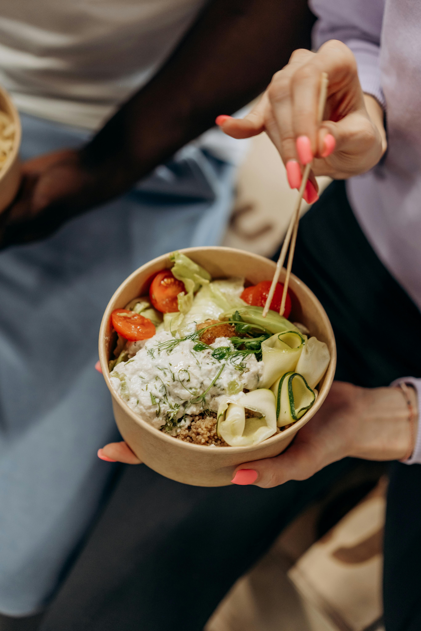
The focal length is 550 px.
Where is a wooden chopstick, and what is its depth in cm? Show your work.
Position in the image: (294, 218)
Endpoints: (264, 317), (326, 74)
Apparent span = sqrt((326 - 264)**2 + (317 - 74)**2) = 251 px
True span ~ 13.9 cm
Depth = focal length * true span / apparent span = 550 * 13.9 / 251 = 30.5 cm
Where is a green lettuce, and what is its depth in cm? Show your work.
Position in the image: (188, 279)
Endpoints: (184, 254), (190, 308)
Apparent span = sqrt((190 - 184)**2 + (308 - 254)**2) = 54 px
True span ~ 3.5 cm
Depth = focal length * true span / apparent span = 550 * 3.5 / 54 = 35.6 cm
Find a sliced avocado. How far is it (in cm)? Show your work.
Position in the image: (259, 320)
Endpoints: (225, 311), (298, 329)
Apparent span = sqrt((298 - 225)**2 + (329 - 311)**2) = 75 px
True span ~ 4.5 cm
Depth = focal length * true span / apparent span = 550 * 4.5 / 75 = 33.0 cm
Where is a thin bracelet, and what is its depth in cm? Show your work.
Position in the image: (410, 419)
Endpoints: (405, 383), (410, 457)
Apparent span = sqrt((410 - 405)**2 + (457 - 383)**2) = 74 px
True span ~ 5.7 cm
Depth = focal length * true span / apparent span = 550 * 5.7 / 74 = 42.4 cm
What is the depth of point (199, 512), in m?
0.451
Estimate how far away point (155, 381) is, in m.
0.310
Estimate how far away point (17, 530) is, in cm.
46.1
